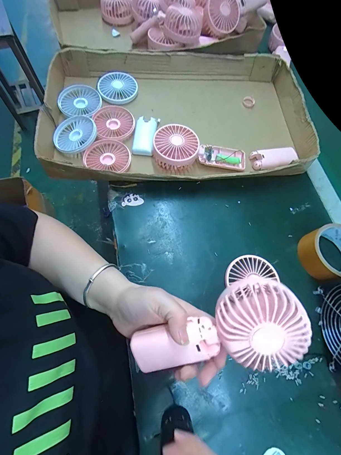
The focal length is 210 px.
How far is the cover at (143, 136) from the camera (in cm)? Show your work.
Endpoints: (151, 117), (143, 155)
Actual span ≈ 8.2 cm
Span in pixels = √((151 − 143)² + (155 − 117)²) = 39 px
Distance from the camera = focal length × actual span / span in pixels = 210 × 8.2 / 39 = 44.2 cm
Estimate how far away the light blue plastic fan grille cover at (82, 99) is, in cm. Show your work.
Endpoints: (57, 101), (102, 101)
Actual span ≈ 9.6 cm
Span in pixels = 102 − 57 = 45 px
Distance from the camera = focal length × actual span / span in pixels = 210 × 9.6 / 45 = 44.8 cm
